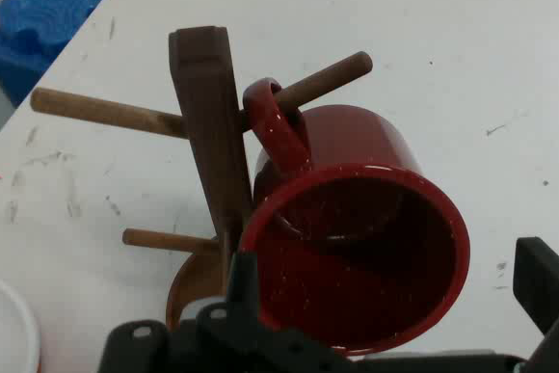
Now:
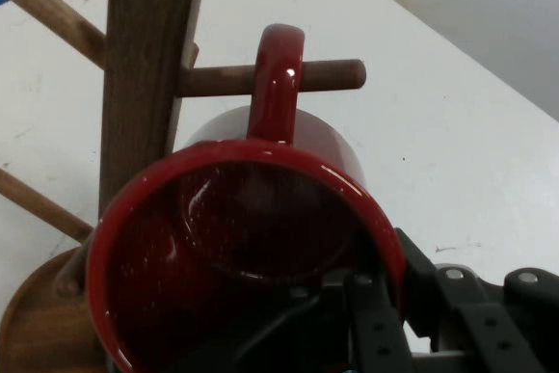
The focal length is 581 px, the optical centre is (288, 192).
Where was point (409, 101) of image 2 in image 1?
[419, 8]
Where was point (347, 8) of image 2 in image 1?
out of view
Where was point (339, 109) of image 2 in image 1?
[358, 42]
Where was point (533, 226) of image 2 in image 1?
out of view
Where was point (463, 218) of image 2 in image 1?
[504, 96]
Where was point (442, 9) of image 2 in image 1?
out of view
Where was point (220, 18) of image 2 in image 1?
[224, 3]
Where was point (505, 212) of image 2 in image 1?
[543, 75]
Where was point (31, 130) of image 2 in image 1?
[114, 164]
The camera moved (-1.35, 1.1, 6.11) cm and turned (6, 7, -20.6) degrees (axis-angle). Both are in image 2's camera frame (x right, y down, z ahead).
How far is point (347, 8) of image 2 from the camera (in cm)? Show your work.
Same point in image 1: out of view, so can't triangulate
Estimated depth: about 69.0 cm
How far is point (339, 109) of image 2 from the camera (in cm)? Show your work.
Same point in image 1: (358, 42)
Lens distortion: small
Corrected for the turn = (358, 42) rotated by (-6, -7, 20.6) degrees = (324, 126)
Shift in y = 126 - 109 = 17 px
Pixels from centre = 126 - 192 = -66 px
Depth = (focal length * move down - pixels from centre * move ahead) / shift = (581 * 1.1 - (-66) * 6.11) / 17 = (639.1 - (-403.26)) / 17 = 1042.36 / 17 = 61.3 cm
